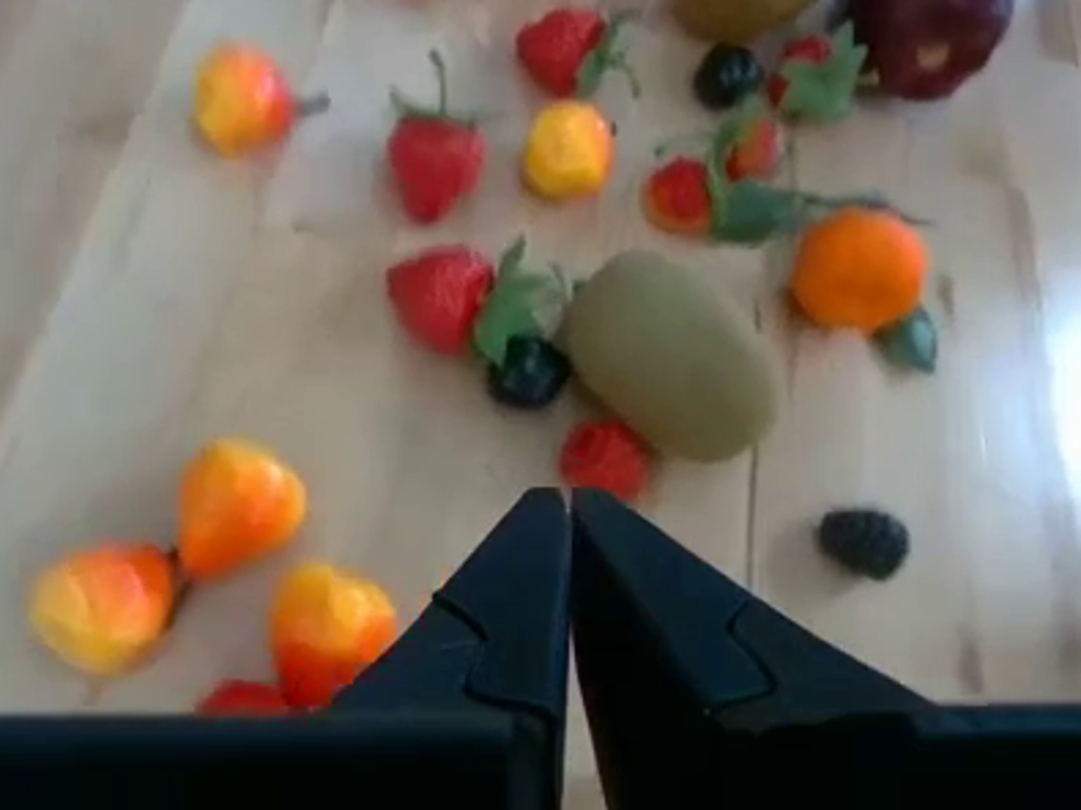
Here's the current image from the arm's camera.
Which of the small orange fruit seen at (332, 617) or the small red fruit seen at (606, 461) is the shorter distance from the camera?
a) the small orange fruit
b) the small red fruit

a

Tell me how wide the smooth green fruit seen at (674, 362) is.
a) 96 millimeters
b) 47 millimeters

b

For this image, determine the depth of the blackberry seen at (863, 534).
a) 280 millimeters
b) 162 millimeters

a

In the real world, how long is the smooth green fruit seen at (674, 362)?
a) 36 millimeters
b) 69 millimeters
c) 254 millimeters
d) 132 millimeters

b

